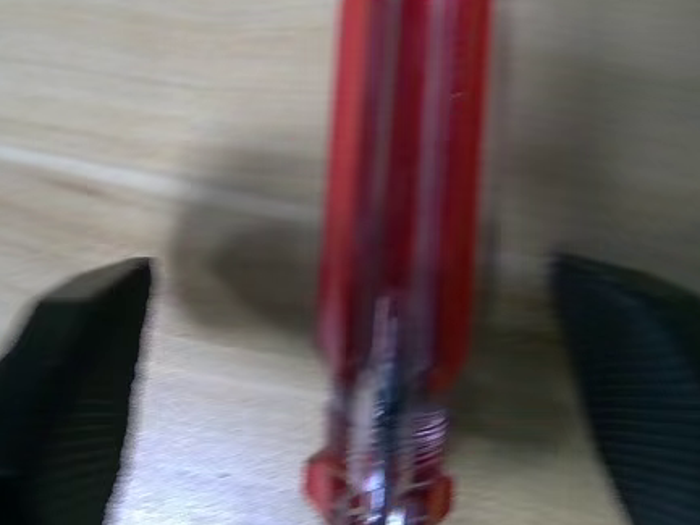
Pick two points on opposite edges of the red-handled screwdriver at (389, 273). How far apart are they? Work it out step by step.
Physical size ≈ 2.3 cm
Endpoints: (320, 268), (473, 280)
Apparent size = √((473 - 320)² + (280 - 268)²) = 153 px
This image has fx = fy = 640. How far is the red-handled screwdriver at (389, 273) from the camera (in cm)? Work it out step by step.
Distance from the camera = focal length × physical size / apparent size = 640 × 2.3 / 153 = 9.6 cm
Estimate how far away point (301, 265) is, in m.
0.110
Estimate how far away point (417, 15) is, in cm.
9.3
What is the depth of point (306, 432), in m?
0.108
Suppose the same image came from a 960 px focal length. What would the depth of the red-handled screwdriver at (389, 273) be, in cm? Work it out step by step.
Distance from the camera = focal length × physical size / apparent size = 960 × 2.3 / 153 = 14.4 cm
